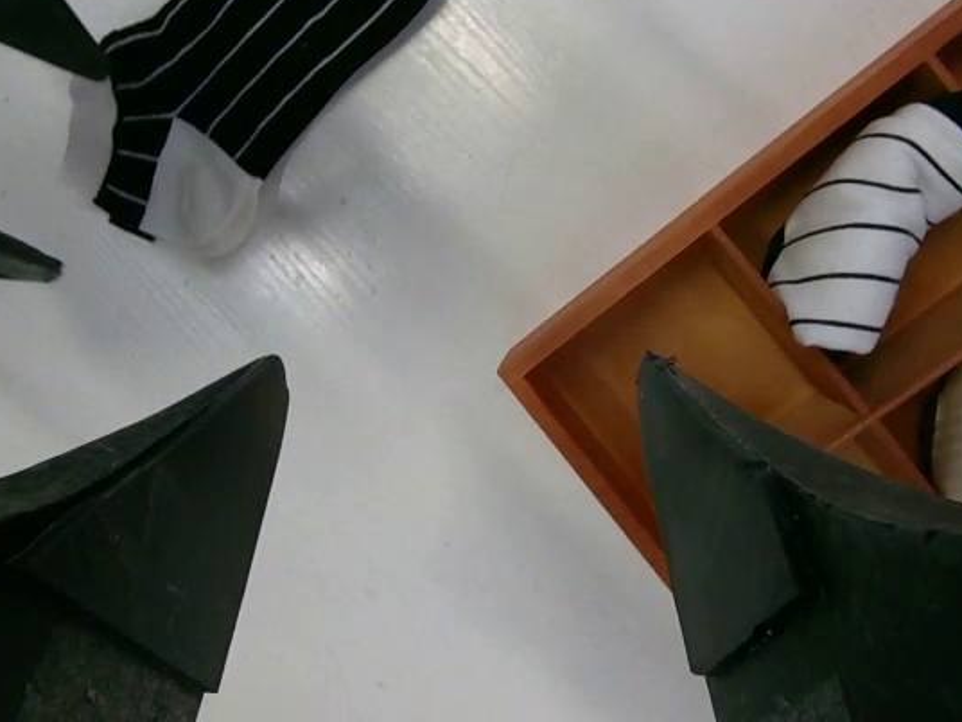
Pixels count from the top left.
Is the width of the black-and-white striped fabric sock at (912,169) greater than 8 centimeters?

no

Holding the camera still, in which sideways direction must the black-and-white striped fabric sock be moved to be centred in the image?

left

